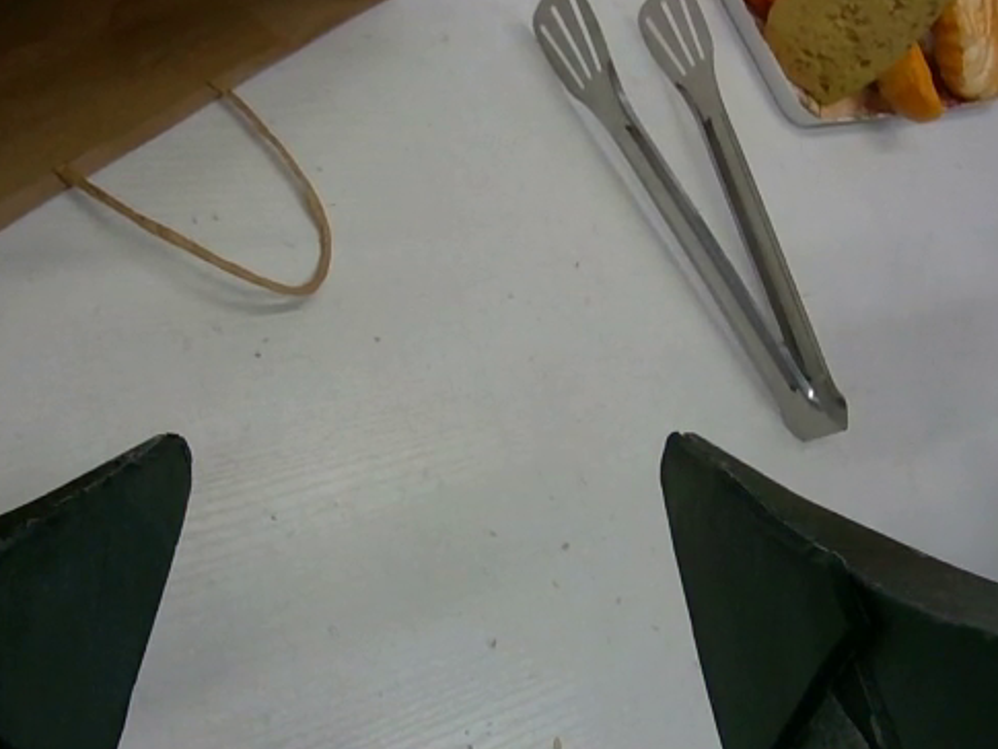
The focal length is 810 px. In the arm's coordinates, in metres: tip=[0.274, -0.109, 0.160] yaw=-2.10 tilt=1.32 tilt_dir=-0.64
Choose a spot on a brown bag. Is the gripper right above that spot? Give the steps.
Brown bag: pixel (11, 33)
Where the gripper would land: (267, 560)
Gap right in the image ≈ -0.120 m
Gap up in the image ≈ 0.183 m
Image right, in the arm's axes = (cos(yaw), sin(yaw)) = (cos(-2.10), sin(-2.10)) = (-0.505, -0.863)
Image up, in the arm's axes = (-sin(yaw), cos(yaw)) = (0.863, -0.505)
Move = gap right × image right + gap up × image up = -0.120 × (-0.505, -0.863) + 0.183 × (0.863, -0.505) = (0.219, 0.011) m
Target = tip + move = (0.274, -0.109) + (0.219, 0.011) = (0.493, -0.098) m
Length of the move = √(0.219² + 0.011²) = 0.219 m
Lined up (within 0.02 m)? 0.219 ≥ 0.02, so no
